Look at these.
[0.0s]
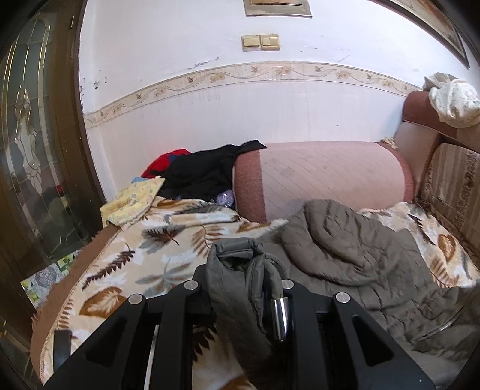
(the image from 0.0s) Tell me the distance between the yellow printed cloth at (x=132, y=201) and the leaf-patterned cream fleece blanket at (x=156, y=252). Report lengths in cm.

31.7 centimetres

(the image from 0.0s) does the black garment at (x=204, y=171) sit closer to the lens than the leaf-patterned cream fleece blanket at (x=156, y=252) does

no

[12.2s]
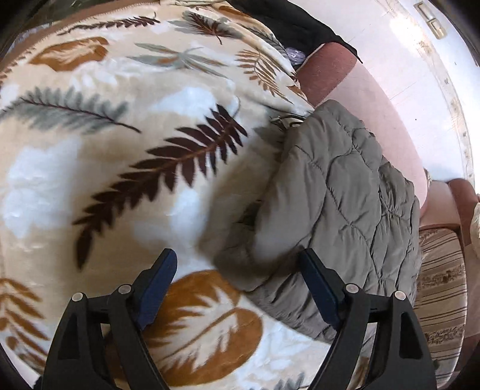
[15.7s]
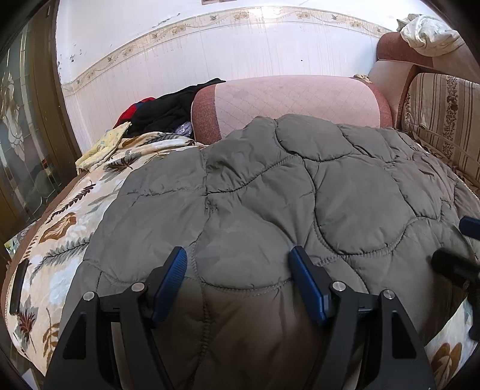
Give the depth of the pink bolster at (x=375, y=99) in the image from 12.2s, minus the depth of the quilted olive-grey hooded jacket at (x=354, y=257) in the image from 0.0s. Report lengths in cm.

6.1 centimetres

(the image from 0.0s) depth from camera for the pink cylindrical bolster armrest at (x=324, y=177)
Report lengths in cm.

59.0 centimetres

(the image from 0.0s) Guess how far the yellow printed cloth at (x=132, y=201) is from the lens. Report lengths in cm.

69.3 centimetres

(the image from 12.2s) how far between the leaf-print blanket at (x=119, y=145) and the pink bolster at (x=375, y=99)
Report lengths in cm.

61.5 centimetres

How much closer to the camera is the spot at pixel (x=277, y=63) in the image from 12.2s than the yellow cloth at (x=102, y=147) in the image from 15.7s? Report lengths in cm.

28.5 centimetres

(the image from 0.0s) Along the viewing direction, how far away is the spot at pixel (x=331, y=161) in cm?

60.9 centimetres

